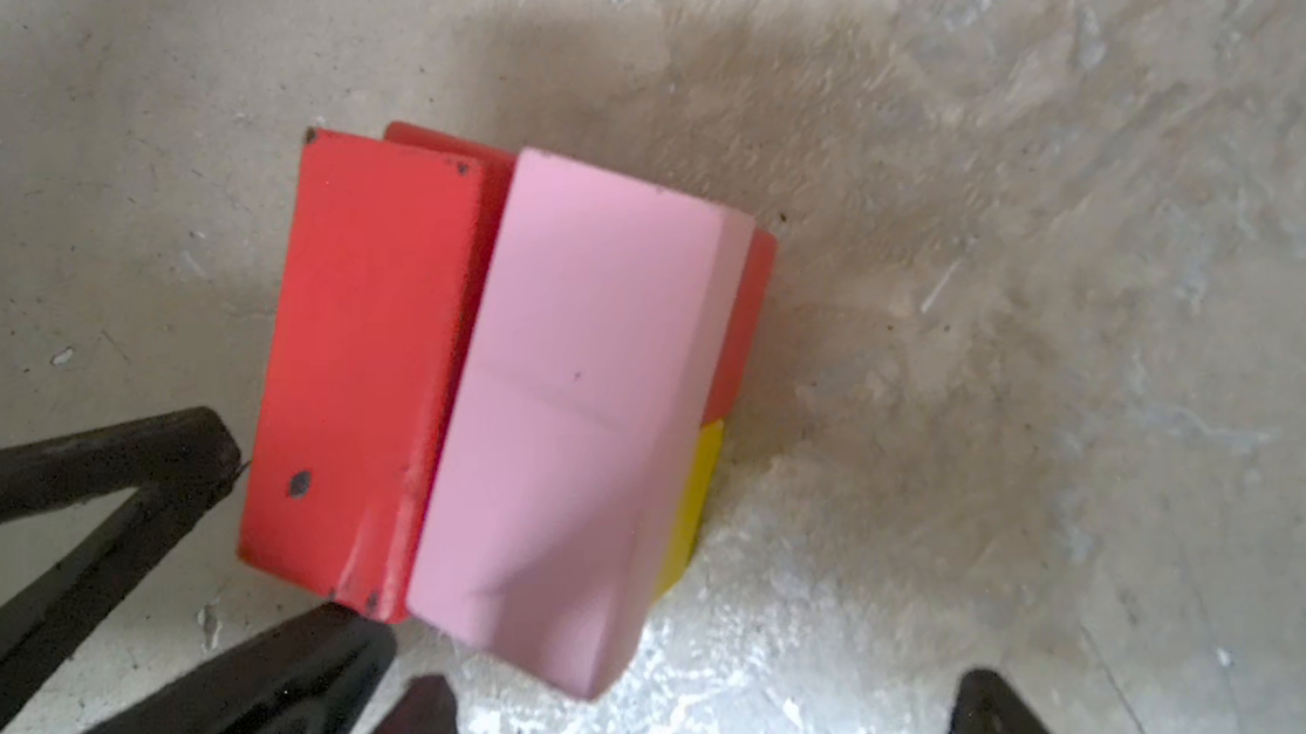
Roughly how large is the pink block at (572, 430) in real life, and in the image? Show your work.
Physical span ≈ 5.9 cm
Endpoints: (511, 663), (639, 180)
Span in pixels = sqrt((639 - 511)^2 + (663 - 180)^2) = 500 px
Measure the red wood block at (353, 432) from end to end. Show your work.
Physical span ≈ 5.9 cm
Endpoints: (325, 594), (405, 145)
Span in pixels = sqrt((405 - 325)^2 + (594 - 145)^2) = 456 px
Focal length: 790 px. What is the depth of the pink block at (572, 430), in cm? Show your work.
Distance from the camera = focal length * physical span / span in pixels = 790 * 5.9 / 500 = 9.3 cm
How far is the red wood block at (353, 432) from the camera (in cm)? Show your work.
Distance from the camera = focal length * physical span / span in pixels = 790 * 5.9 / 456 = 10.2 cm
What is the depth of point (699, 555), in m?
0.140
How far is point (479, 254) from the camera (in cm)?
10.6
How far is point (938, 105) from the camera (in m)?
0.130
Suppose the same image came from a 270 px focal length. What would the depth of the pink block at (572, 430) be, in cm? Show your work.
Distance from the camera = focal length * physical span / span in pixels = 270 * 5.9 / 500 = 3.2 cm
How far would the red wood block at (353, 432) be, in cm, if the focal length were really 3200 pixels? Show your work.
Distance from the camera = focal length * physical span / span in pixels = 3200 * 5.9 / 456 = 41.4 cm
